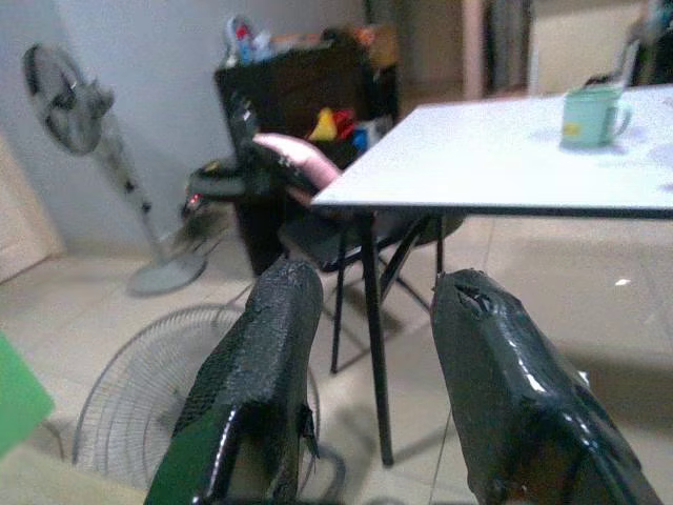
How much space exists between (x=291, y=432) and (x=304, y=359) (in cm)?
1.3

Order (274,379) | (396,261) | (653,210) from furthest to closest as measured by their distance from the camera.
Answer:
(396,261)
(653,210)
(274,379)

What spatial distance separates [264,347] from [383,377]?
82.2cm

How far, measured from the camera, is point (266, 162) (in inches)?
43.71

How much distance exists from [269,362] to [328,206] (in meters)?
0.613

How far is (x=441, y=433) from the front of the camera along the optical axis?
1017 millimetres

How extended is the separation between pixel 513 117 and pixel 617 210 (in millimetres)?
497

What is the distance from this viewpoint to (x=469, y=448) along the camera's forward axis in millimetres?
76

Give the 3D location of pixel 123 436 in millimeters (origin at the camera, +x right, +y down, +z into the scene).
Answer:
(-347, 293, 681)

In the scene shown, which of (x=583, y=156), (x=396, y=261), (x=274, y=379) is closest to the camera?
(x=274, y=379)

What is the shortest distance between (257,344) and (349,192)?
2.114ft

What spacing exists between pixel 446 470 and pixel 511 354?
1009 mm

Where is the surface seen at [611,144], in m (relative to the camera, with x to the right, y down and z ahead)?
(0.433, -0.173, 0.686)

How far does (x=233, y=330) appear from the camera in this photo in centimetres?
7.3

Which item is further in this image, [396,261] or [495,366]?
[396,261]

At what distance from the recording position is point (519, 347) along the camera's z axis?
0.215ft

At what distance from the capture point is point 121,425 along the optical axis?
68.8cm

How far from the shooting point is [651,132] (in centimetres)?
71.1

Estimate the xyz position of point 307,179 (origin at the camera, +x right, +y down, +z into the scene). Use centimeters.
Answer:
(-8.3, -18.0, 106.4)

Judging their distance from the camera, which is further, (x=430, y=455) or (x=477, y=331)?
(x=430, y=455)

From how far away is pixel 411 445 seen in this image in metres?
1.002

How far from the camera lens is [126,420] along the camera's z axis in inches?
27.39

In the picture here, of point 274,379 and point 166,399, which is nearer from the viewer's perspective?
point 274,379
